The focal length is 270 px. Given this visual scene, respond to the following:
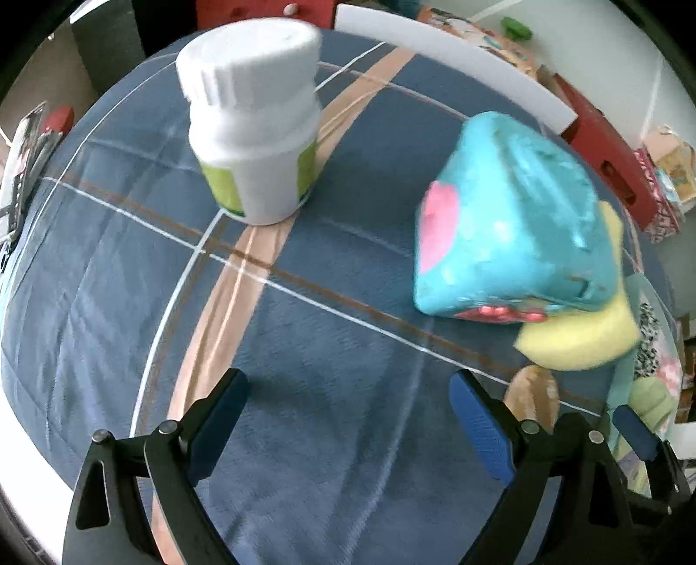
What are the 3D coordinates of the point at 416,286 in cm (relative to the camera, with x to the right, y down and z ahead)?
(3.7, -0.7, 13.9)

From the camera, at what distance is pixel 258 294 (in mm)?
131

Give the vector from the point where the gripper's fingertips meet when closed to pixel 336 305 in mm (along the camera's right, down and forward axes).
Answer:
(-5, -32, 4)

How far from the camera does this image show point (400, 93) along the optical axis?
0.616 ft

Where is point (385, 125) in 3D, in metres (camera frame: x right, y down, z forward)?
(0.029, -0.132, 0.172)

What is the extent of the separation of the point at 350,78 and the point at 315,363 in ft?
0.798

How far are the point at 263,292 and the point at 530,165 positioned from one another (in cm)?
13.0

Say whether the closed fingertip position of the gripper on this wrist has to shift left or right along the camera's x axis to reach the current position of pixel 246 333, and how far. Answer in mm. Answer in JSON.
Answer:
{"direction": "left", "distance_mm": 49}

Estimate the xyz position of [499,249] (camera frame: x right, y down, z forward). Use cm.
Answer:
(4.4, -1.4, 6.7)

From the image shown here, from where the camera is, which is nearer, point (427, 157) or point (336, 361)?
point (336, 361)

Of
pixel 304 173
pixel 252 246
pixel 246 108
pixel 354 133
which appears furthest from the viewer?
pixel 354 133

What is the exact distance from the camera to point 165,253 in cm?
12.8

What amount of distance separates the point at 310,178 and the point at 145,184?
124 millimetres

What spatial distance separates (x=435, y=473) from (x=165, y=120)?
0.319m

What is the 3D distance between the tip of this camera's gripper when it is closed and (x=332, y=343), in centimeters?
1.5

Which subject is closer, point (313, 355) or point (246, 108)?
point (246, 108)

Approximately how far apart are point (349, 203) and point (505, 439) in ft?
0.462

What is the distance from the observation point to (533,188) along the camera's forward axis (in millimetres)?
66

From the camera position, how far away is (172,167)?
14.2 centimetres

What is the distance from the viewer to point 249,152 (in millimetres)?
83

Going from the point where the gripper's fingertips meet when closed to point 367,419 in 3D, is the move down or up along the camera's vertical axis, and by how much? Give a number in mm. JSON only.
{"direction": "down", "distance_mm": 24}

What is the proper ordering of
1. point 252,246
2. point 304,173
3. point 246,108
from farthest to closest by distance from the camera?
point 252,246 → point 304,173 → point 246,108

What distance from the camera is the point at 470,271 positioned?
3.29 inches

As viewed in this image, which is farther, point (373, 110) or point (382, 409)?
point (373, 110)

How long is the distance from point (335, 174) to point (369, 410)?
0.138 meters

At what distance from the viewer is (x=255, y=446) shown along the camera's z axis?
0.111m

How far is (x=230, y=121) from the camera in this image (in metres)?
0.069
